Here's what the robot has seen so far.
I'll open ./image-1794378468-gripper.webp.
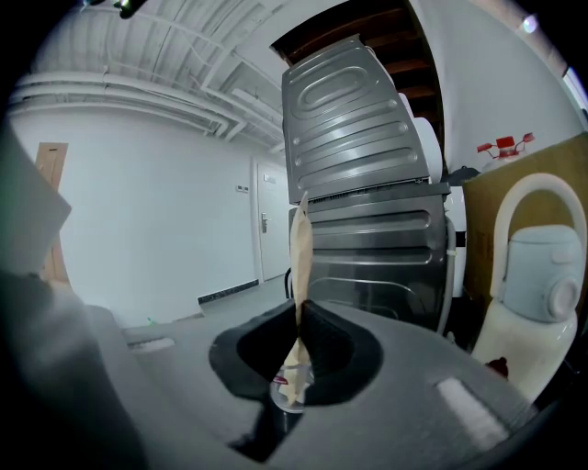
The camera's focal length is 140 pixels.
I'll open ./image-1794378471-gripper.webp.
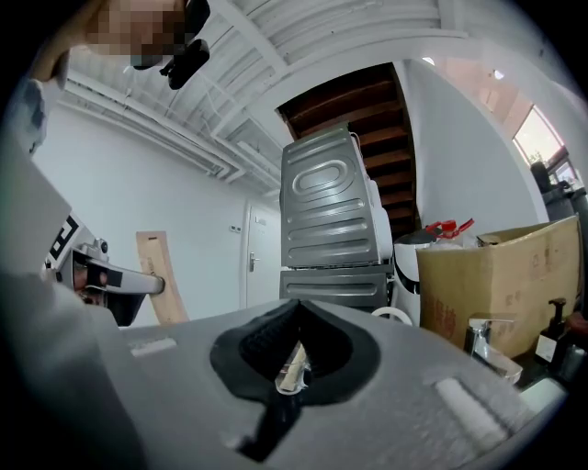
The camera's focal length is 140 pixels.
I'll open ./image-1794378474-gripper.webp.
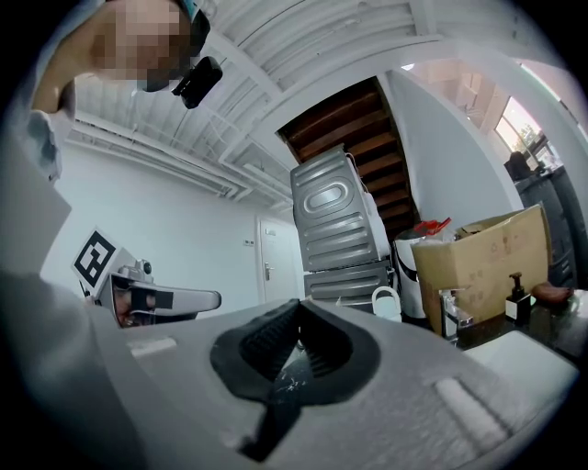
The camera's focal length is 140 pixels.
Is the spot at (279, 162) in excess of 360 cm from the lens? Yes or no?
No.
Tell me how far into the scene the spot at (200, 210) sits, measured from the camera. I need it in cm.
That's 178.4 cm.
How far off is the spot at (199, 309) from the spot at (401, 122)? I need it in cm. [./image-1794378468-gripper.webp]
That's roughly 226.8 cm.
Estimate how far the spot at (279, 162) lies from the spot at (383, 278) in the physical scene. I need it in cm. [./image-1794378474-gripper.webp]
That's roughly 186.8 cm.
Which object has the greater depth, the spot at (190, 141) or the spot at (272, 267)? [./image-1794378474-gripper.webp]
It would be the spot at (272, 267).
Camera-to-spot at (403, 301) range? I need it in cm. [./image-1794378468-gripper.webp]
Looks like 31.1 cm.
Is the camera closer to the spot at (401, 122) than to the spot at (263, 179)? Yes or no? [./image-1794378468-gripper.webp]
Yes.
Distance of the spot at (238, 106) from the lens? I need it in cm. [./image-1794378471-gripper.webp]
Around 101.6 cm.
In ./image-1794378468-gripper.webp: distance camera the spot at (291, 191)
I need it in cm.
Looks like 53.3 cm.
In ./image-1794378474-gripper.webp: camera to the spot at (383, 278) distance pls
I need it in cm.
63.1 cm from the camera.
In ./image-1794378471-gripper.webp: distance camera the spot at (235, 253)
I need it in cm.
Looks like 208.1 cm.
